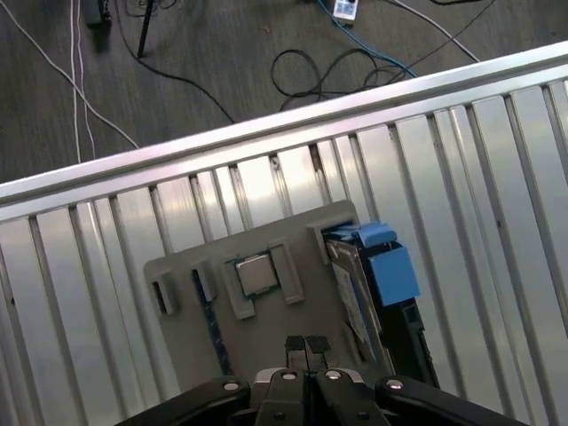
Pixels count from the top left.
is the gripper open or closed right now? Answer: looks closed or nearly closed
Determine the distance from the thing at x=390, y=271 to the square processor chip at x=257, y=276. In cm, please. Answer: 16.3 cm
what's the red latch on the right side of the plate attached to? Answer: it's blue, not red, and it's on a dark drive-like part
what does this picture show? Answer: a black robot gripper over a gray fixture plate holding a few computer-like parts, on a ridged metal table with cables on the floor behind it.
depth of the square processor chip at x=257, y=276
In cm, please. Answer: 32.1 cm
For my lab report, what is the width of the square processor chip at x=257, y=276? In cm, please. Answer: 3.1 cm
